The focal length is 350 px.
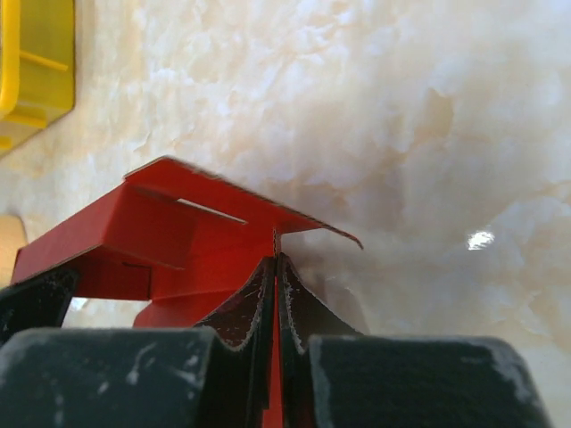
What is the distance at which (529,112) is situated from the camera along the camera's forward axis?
118 millimetres

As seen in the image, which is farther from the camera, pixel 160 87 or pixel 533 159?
pixel 160 87

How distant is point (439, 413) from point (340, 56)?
0.540 feet

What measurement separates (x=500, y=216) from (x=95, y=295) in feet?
0.718

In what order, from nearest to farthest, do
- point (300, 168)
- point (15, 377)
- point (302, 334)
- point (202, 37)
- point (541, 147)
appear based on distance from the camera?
1. point (15, 377)
2. point (302, 334)
3. point (541, 147)
4. point (300, 168)
5. point (202, 37)

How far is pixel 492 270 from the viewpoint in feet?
0.405

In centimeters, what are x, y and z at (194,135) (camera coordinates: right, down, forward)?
(-6.1, -5.4, 23.1)

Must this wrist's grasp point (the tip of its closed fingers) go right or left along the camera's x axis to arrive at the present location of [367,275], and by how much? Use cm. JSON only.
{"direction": "right", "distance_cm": 3.9}

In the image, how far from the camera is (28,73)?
315mm

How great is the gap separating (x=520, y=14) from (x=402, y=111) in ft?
0.161

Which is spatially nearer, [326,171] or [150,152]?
[326,171]

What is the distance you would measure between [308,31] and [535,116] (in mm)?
112

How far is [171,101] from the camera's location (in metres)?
0.249

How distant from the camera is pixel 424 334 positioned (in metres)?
0.137

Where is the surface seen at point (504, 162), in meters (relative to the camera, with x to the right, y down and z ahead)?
(0.077, -0.019, 0.122)

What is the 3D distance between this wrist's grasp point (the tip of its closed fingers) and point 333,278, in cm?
3.1

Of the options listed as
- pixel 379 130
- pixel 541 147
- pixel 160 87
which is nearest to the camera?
pixel 541 147

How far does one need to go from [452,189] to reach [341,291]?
2.56 inches

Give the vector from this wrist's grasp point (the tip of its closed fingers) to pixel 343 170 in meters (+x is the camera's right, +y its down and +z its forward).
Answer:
(0.030, -0.042, 0.013)

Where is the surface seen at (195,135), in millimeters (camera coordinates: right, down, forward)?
(-59, -54, 231)

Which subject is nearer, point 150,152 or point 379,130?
point 379,130

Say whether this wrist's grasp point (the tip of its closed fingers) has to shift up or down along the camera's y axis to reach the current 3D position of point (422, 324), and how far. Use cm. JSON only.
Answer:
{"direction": "down", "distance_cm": 2.2}

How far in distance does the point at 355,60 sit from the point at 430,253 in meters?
0.093

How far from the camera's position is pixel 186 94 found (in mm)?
238

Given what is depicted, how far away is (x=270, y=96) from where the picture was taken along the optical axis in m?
0.191

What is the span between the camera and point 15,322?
0.569 ft

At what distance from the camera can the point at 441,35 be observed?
13.7cm
